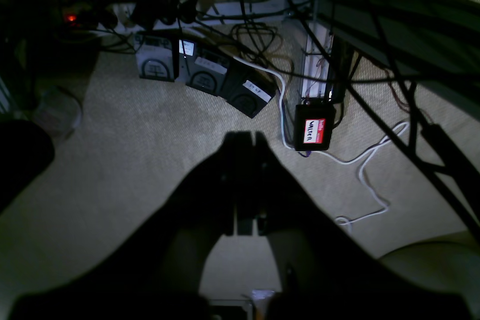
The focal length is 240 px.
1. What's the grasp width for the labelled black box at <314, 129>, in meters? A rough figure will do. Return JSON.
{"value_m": 0.09}
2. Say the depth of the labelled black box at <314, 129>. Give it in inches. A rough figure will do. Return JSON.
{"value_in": 22}
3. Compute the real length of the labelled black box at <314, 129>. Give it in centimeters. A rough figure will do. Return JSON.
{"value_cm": 12}
